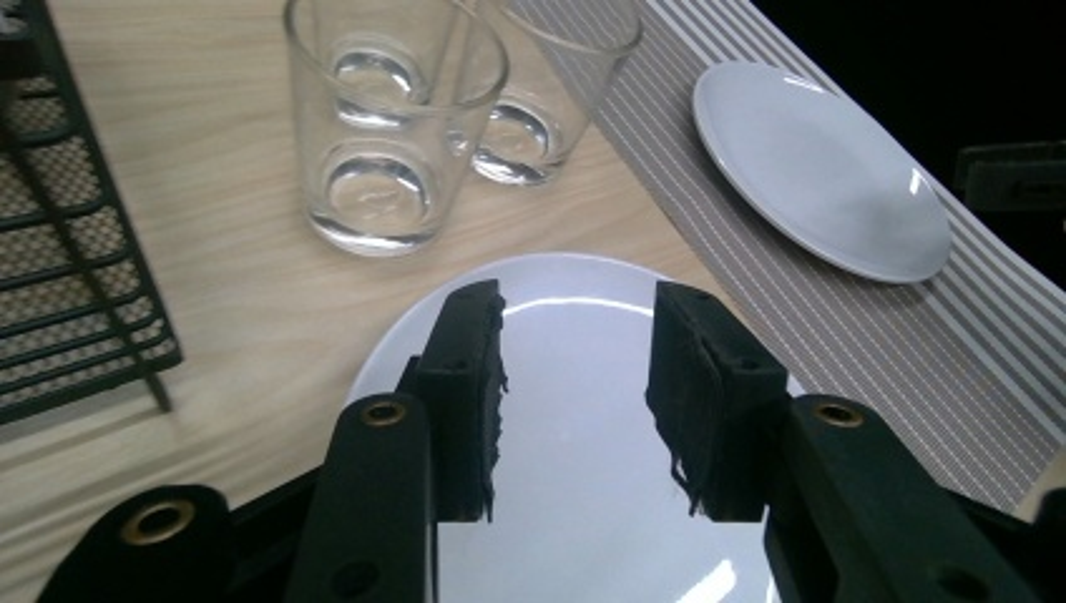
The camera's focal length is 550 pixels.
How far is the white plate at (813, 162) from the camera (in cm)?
36.4
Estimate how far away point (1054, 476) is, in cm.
29.8
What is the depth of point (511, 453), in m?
0.197
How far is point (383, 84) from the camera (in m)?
0.236
